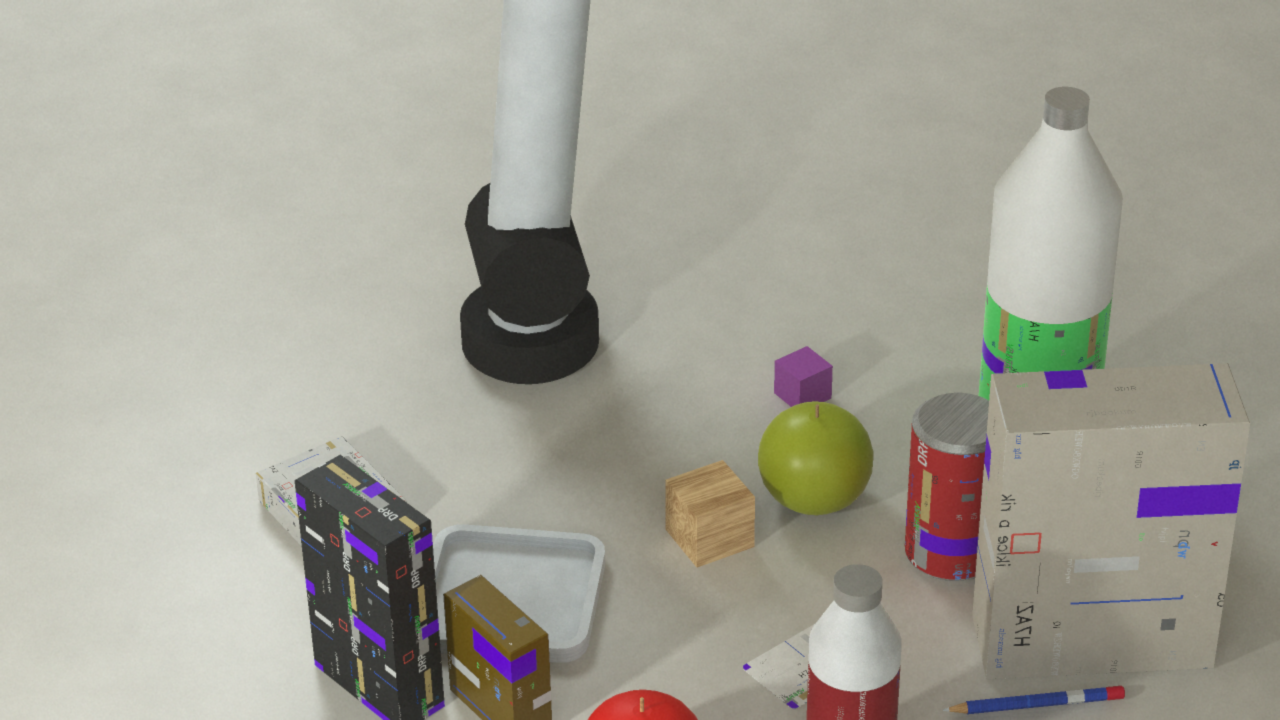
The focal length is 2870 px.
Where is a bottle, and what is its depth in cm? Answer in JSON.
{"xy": [1052, 250], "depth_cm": 194.7}
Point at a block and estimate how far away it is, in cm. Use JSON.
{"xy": [803, 377], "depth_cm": 214.1}
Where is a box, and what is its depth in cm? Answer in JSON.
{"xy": [371, 591], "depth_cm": 183.2}
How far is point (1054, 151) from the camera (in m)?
1.929
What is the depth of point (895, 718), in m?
1.817
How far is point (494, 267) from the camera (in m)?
2.123
